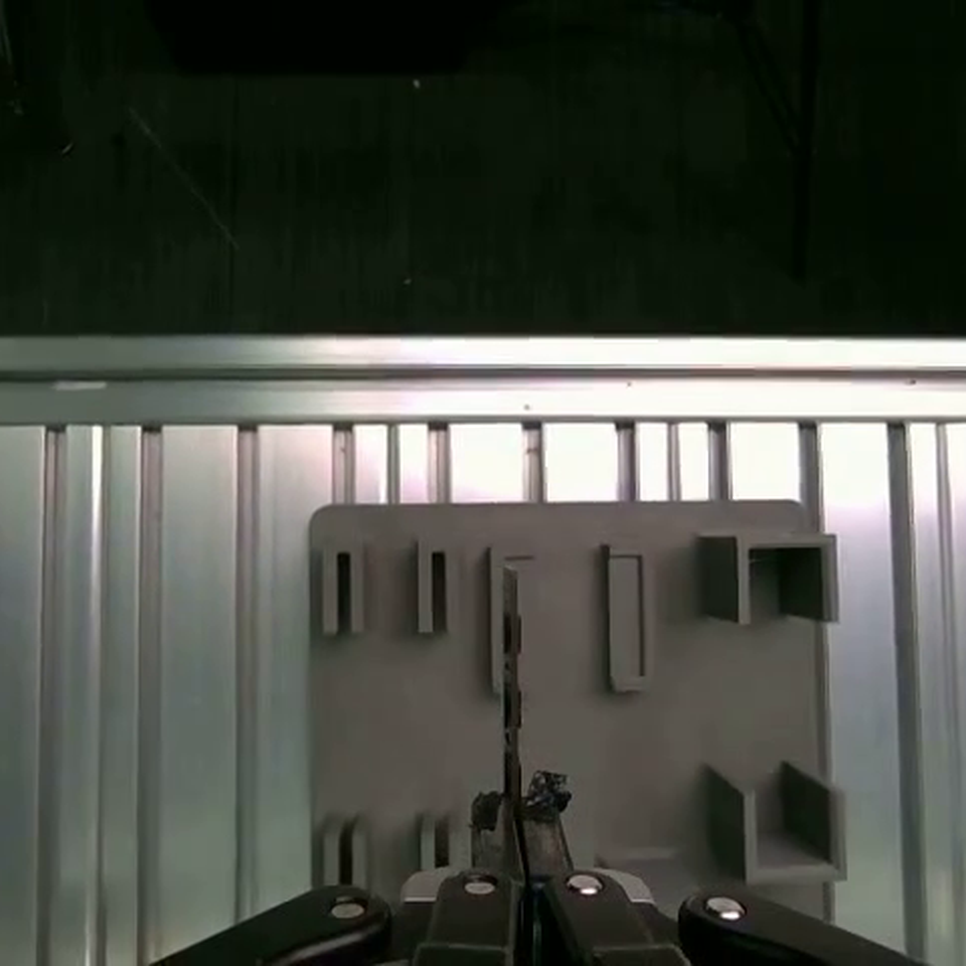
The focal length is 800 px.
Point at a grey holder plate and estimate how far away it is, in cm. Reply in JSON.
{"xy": [673, 642], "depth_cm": 32.5}
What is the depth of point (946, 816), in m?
0.334
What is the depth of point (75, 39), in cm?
113.4
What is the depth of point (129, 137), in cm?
113.3
